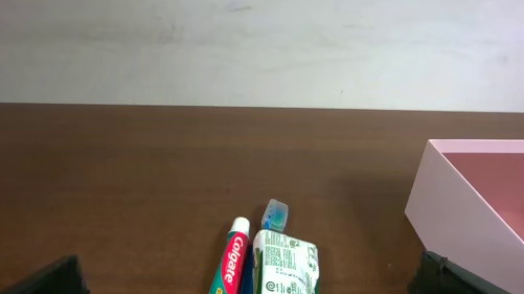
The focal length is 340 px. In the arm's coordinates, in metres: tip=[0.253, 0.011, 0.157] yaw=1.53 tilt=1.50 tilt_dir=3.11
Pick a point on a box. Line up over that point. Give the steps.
Box: at (505, 206)
Where the gripper would land: below the picture
Offset right in the picture ≈ 0.283 m
Offset up in the picture ≈ 0.229 m
Picture right, in the arm's axes = (cos(yaw), sin(yaw)) = (cos(1.53), sin(1.53)) = (0.041, 0.999)
Picture up, in the arm's axes = (-sin(yaw), cos(yaw)) = (-0.999, 0.041)
Move = offset right × picture right + offset up × picture up = 0.283 × (0.041, 0.999) + 0.229 × (-0.999, 0.041) = (-0.217, 0.292) m
New position = tip + move = (0.253, 0.011) + (-0.217, 0.292) = (0.036, 0.303) m
Distance to move = √((-0.217)² + 0.292²) = 0.364 m
Lined up before moving (within 0.02 m)? 0.364 ≥ 0.02, so no
